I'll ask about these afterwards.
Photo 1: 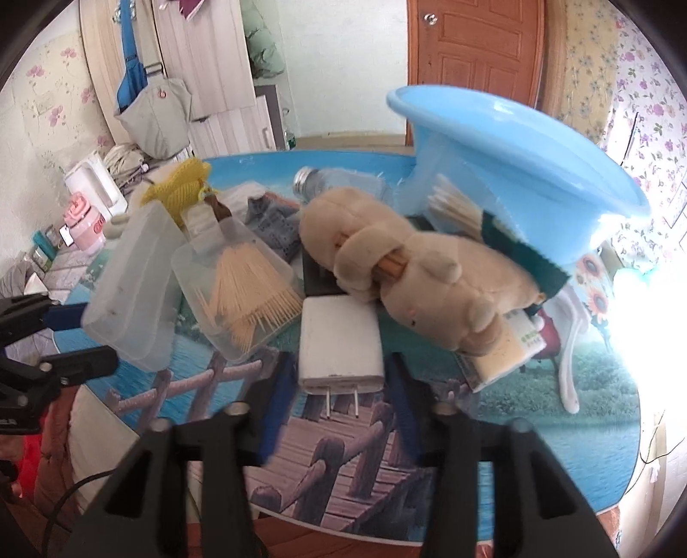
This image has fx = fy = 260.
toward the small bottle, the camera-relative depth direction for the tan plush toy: farther
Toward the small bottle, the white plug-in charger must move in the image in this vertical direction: up.
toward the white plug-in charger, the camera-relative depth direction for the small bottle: closer
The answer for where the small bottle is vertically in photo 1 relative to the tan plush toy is up.
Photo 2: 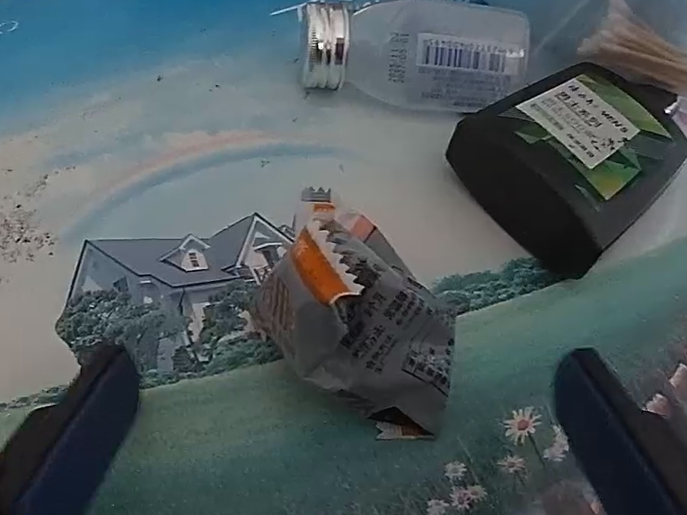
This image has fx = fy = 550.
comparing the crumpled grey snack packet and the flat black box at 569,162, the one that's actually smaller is the crumpled grey snack packet.
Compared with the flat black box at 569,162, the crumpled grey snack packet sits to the left in the photo.
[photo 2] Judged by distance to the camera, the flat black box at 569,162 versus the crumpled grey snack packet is farther.
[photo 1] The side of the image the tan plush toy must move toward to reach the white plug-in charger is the left.
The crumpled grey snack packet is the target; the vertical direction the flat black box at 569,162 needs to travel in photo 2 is down.
